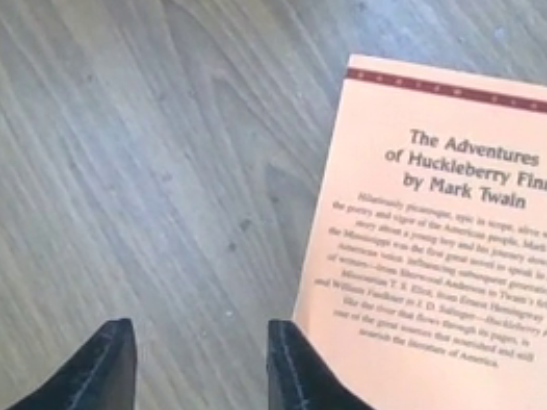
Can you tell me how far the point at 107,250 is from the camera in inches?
14.07

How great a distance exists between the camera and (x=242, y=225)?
1.132 feet

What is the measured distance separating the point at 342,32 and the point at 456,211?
9.2 cm

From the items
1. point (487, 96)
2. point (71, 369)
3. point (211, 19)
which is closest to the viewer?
point (71, 369)

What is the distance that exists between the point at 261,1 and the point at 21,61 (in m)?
0.115

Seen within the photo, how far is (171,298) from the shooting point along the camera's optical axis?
349 millimetres

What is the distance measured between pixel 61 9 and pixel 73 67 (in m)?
0.029

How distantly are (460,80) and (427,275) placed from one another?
7.4 centimetres

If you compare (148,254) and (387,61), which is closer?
(387,61)

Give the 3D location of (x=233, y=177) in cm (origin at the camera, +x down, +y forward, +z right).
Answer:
(-1.1, 34.8, -1.7)

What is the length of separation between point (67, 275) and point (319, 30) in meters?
0.153

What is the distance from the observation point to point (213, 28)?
356 mm

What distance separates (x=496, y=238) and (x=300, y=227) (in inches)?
3.14

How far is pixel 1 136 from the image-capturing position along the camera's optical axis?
1.228 ft

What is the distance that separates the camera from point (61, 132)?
1.206 ft

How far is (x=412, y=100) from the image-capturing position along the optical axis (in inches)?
12.25

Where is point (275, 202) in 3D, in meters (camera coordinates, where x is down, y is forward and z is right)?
(-0.001, 0.343, 0.001)

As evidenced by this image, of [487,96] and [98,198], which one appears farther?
[98,198]

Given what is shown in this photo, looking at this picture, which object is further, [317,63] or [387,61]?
[317,63]

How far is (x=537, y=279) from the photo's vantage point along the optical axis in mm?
298

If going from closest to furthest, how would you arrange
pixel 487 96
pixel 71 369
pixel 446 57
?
pixel 71 369 → pixel 487 96 → pixel 446 57

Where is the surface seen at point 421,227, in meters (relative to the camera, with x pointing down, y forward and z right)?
(0.009, 0.307, 0.055)

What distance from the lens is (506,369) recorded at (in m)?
0.297
